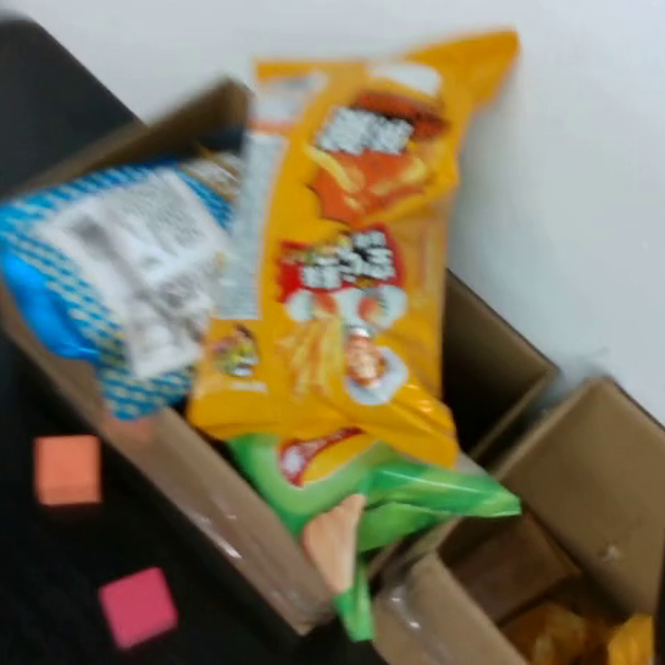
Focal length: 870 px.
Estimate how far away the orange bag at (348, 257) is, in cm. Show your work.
True size ~ 19.9 cm
Endpoints: (322, 437), (378, 60)
Size in pixels = sqrt((378 - 322)**2 + (437 - 60)**2) = 381 px
Depth = focal length * true size / size in pixels = 870 * 19.9 / 381 = 45.4 cm
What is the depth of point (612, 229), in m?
0.494
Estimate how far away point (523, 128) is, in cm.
48.6
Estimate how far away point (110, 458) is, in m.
0.626
